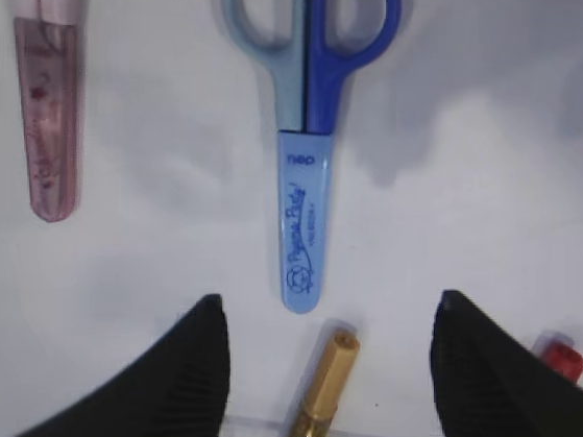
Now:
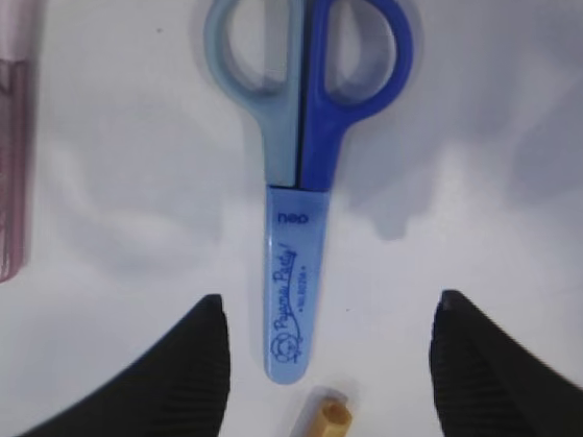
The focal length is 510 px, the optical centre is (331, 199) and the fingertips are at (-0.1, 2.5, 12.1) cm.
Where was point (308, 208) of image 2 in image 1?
[314, 150]
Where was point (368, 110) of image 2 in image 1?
[363, 59]
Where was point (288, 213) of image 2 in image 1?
[296, 155]
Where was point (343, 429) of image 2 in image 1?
[352, 353]
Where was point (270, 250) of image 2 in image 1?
[282, 189]
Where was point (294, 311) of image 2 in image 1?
[305, 245]
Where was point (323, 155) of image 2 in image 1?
[326, 101]
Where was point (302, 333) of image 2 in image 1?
[313, 266]
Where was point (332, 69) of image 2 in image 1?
[332, 22]
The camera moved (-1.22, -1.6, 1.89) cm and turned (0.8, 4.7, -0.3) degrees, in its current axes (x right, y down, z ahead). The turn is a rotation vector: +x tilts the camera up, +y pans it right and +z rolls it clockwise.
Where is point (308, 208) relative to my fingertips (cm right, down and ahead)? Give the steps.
Same point in image 1: (314, 150)
Lens distortion: small
Corrected for the turn = (314, 150) rotated by (-0.8, -4.7, 0.3) degrees = (272, 157)
Disparity in y = 157 − 208 = -51 px
Pixels from centre = 157 − 199 = -42 px
Depth = (focal length × move down − pixels from centre × move ahead) / disparity = (510 × (-1.6) − (-42) × 1.89) / (-51) = (-816 − (-79.38)) / (-51) = -736.62 / (-51) = 14.4 cm
Right of the camera = (x − centre x) × depth / focal length = (308 − 331) × 14.4 / 510 = -0.6 cm
Down from the camera = (y − centre y) × depth / focal length = (208 − 199) × 14.4 / 510 = 0.3 cm
Offset = (right, down, depth) − fingertips = (-0.6, 0.3, 14.4) − (-0.1, 2.5, 12.1) = (-0.5, -2.2, 2.3) cm
Would the fingertips close on that exact spot? no
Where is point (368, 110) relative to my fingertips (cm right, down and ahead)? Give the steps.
Same point in image 1: (363, 59)
Lens distortion: small
Corrected for the turn = (363, 59) rotated by (-0.8, -4.7, 0.3) degrees = (322, 67)
Disparity in x = 322 − 368 = -46 px
Pixels from centre = 322 − 331 = -9 px
Depth = (focal length × move right − pixels from centre × move ahead) / disparity = (510 × (-1.22) − (-9) × 1.89) / (-46) = (-622.2 − (-17.01)) / (-46) = -605.19 / (-46) = 13.2 cm
Right of the camera = (x − centre x) × depth / focal length = (368 − 331) × 13.2 / 510 = 1.0 cm
Down from the camera = (y − centre y) × depth / focal length = (110 − 199) × 13.2 / 510 = -2.3 cm
Offset = (right, down, depth) − fingertips = (1.0, -2.3, 13.2) − (-0.1, 2.5, 12.1) = (1.1, -4.8, 1.1) cm
Would the fingertips close on that exact spot? no
